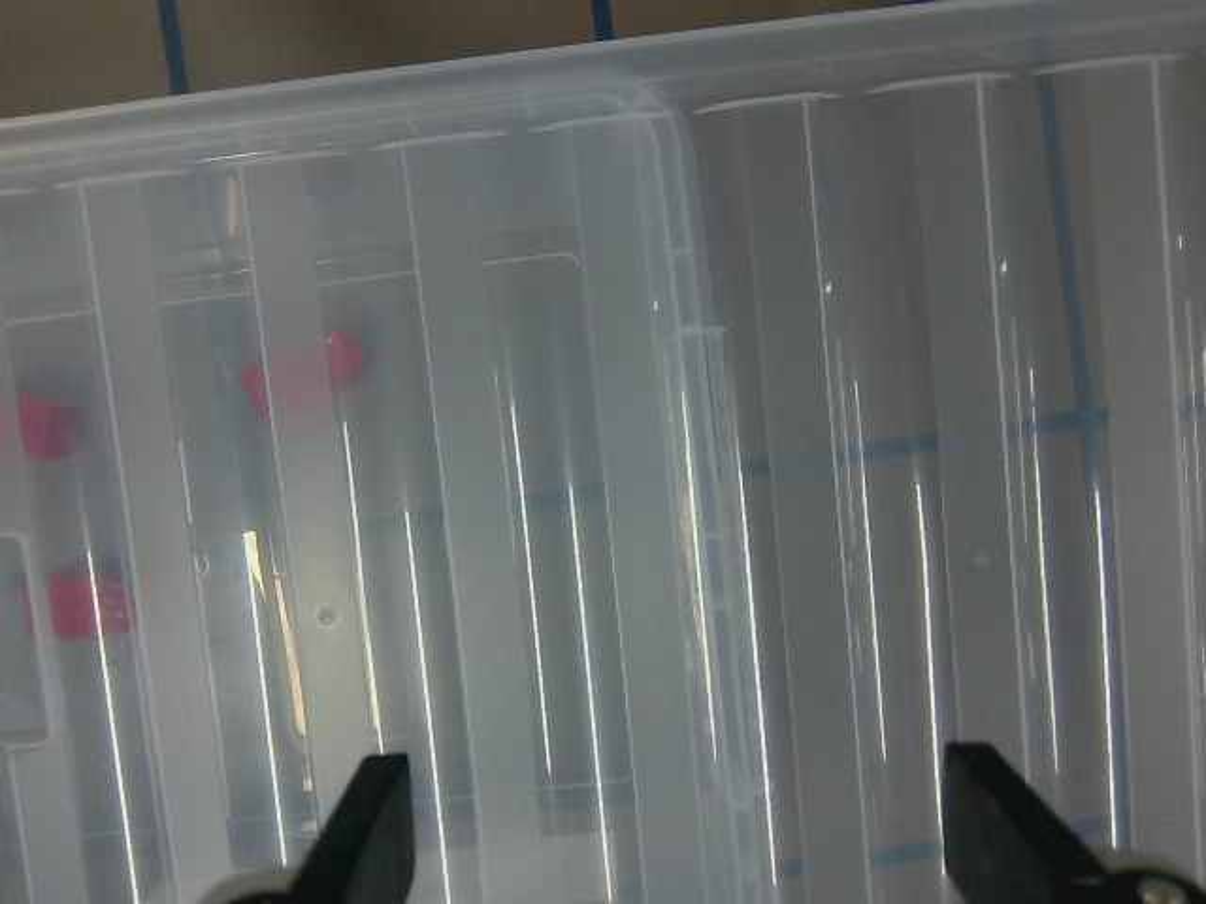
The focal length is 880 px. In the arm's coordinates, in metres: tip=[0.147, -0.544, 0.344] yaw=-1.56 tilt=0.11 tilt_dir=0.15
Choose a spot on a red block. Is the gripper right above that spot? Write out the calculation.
Red block: pixel (48, 422)
Going straight down, the gripper lands at: (640, 550)
Error right in the image ≈ -0.283 m
Error up in the image ≈ 0.079 m
Image right, in the arm's axes = (cos(yaw), sin(yaw)) = (cos(-1.56), sin(-1.56)) = (0.011, -1.000)
Image up, in the arm's axes = (-sin(yaw), cos(yaw)) = (1.000, 0.011)
Move = error right * image right + error up * image up = -0.283 * (0.011, -1.000) + 0.079 * (1.000, 0.011) = (0.076, 0.284) m
Target = tip + move = (0.147, -0.544) + (0.076, 0.284) = (0.223, -0.260) m
Length of the move = sqrt(0.076^2 + 0.284^2) = 0.294 m
Lined up (within 0.02 m)? 0.294 >= 0.02, so no
